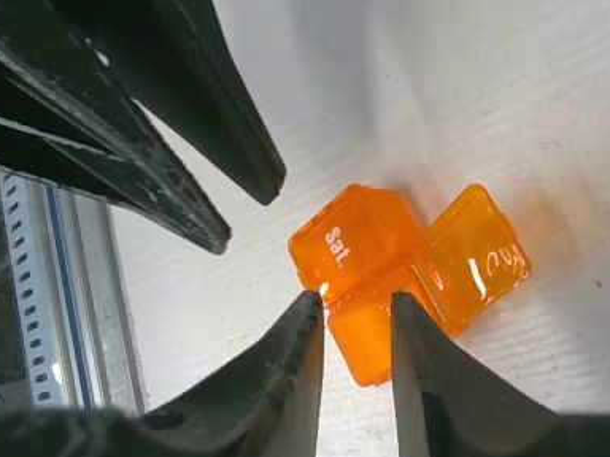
distance camera the spot at (59, 273) 0.371 m
Give the depth of the spot at (361, 249) relative to the camera. 0.195 m
Quick one: depth of the spot at (299, 235)? 0.213 m
Using depth, how far is the spot at (424, 241) from the spot at (572, 395)? 0.063 m
